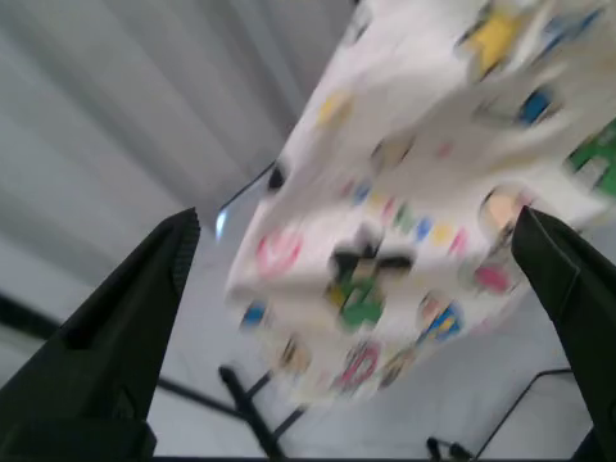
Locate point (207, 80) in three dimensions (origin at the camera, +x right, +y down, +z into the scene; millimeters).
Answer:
(-326, -490, 1365)

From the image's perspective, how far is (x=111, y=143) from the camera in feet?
4.229

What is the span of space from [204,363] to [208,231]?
527 millimetres

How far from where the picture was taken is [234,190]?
65.45 inches

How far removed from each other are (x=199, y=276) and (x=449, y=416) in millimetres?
950

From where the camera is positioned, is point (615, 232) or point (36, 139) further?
point (36, 139)

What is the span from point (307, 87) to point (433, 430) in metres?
1.208

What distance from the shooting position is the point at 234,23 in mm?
1283

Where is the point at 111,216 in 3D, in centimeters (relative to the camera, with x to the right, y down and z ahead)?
(-66.1, -4.9, 142.0)

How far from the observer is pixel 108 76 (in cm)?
119.5

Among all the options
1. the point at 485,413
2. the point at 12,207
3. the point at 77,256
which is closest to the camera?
the point at 485,413

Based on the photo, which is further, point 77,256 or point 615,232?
point 77,256

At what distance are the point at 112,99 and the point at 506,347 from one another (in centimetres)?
126.2

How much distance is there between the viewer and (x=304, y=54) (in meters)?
1.492

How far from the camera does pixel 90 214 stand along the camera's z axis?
137.6 cm

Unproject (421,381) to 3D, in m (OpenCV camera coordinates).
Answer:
(0.276, 0.367, 0.998)

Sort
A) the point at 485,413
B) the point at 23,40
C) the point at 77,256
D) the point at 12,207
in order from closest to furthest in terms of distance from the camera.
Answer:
the point at 485,413
the point at 23,40
the point at 12,207
the point at 77,256

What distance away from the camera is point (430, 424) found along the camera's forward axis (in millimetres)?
939

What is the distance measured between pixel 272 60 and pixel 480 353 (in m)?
1.105

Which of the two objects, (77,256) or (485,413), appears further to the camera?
(77,256)

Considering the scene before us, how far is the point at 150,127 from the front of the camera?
1.341 m

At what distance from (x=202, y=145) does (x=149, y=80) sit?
28.6 cm

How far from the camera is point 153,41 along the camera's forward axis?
3.987ft
